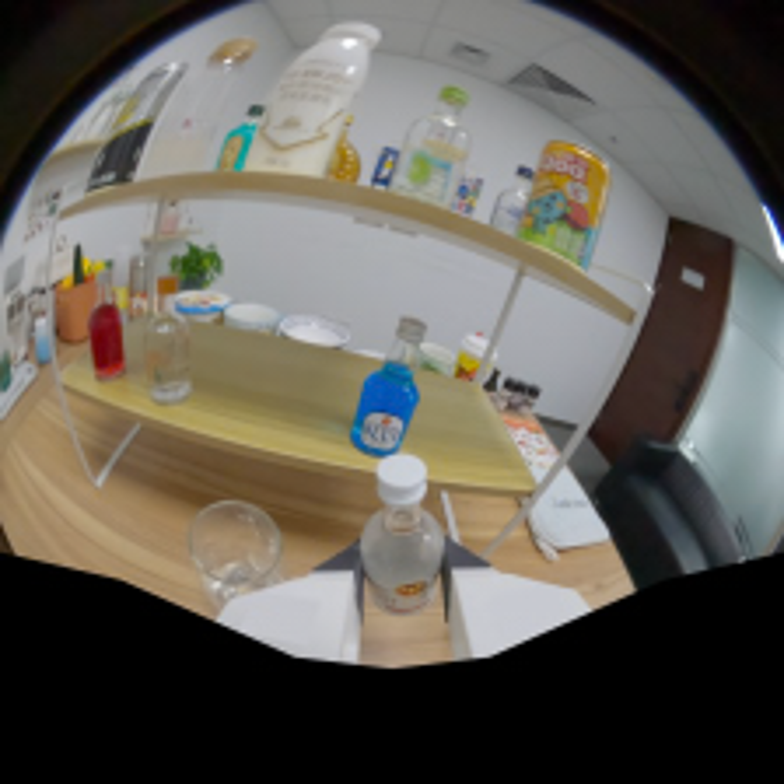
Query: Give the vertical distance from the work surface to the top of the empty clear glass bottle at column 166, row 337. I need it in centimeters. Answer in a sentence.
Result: It reaches 22.7 cm.
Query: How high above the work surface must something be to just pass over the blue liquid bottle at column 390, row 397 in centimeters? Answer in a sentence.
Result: It reaches 25.6 cm.
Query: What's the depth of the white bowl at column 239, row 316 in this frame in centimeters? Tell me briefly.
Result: About 56.9 cm from the camera.
